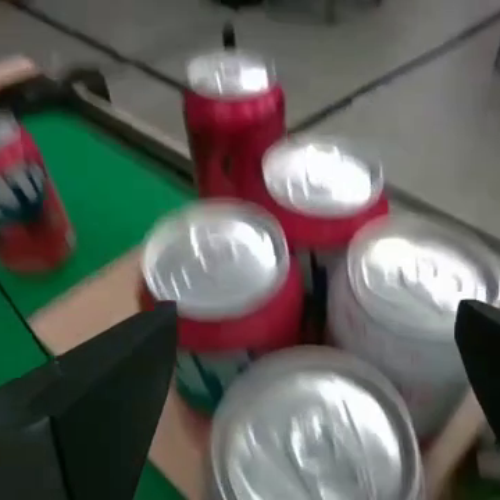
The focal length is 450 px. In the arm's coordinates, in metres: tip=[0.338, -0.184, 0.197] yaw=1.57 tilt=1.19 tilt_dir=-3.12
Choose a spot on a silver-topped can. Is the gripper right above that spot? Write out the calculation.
Silver-topped can: pixel (313, 442)
Where the gripper would land: (325, 389)
Offset right in the image ≈ -0.005 m
Offset up in the image ≈ -0.015 m
Image right, in the arm's axes = (cos(yaw), sin(yaw)) = (cos(1.57), sin(1.57)) = (0.001, 1.000)
Image up, in the arm's axes = (-sin(yaw), cos(yaw)) = (-1.000, 0.001)
Move = offset right × image right + offset up × image up = -0.005 × (0.001, 1.000) + (-0.015) × (-1.000, 0.001) = (0.015, -0.005) m
Goal = tip + move = (0.338, -0.184) + (0.015, -0.005) = (0.353, -0.189) m
Distance to move = √(0.015² + (-0.005)²) = 0.016 m
Lined up (within 0.02 m)? 0.016 < 0.02, so yes
